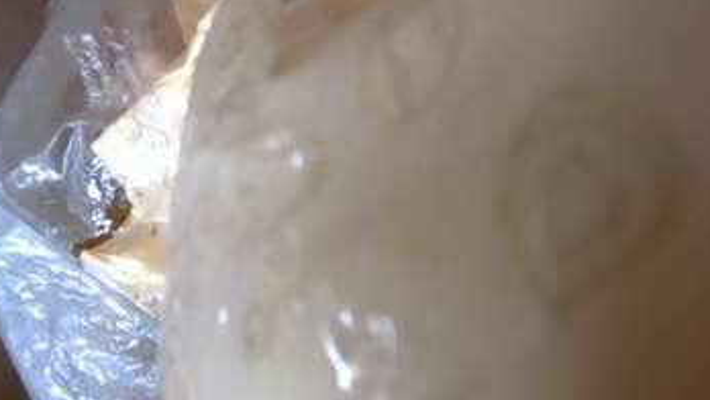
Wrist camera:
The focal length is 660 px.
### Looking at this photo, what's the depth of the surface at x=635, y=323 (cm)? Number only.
8.5

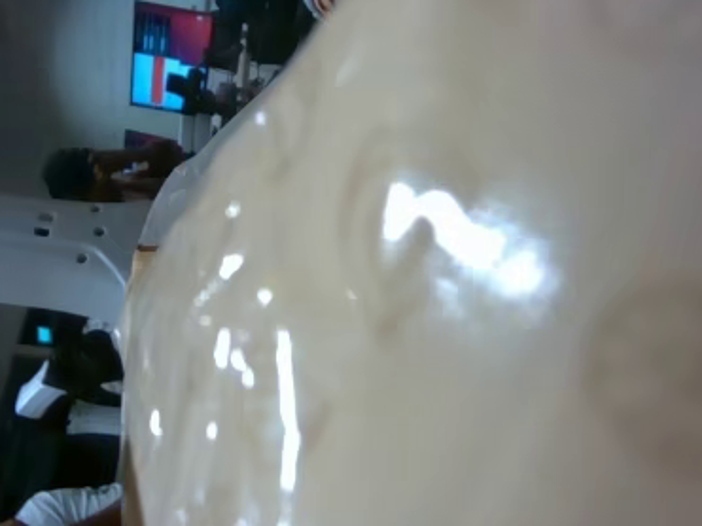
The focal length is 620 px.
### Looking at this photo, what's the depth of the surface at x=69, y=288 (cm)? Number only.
33.6

